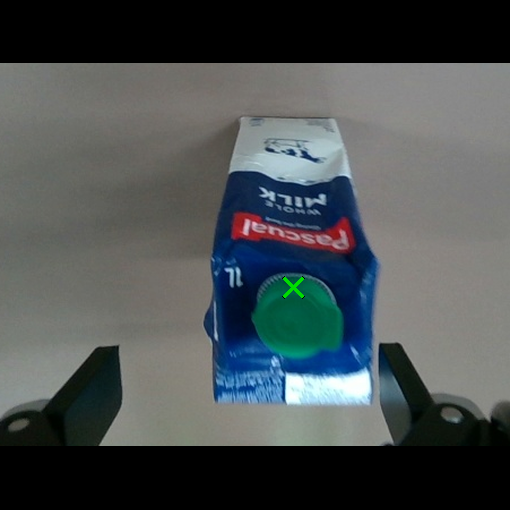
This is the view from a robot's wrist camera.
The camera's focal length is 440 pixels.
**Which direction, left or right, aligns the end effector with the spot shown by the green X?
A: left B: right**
B: right

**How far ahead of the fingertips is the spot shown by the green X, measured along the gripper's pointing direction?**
0.5 in

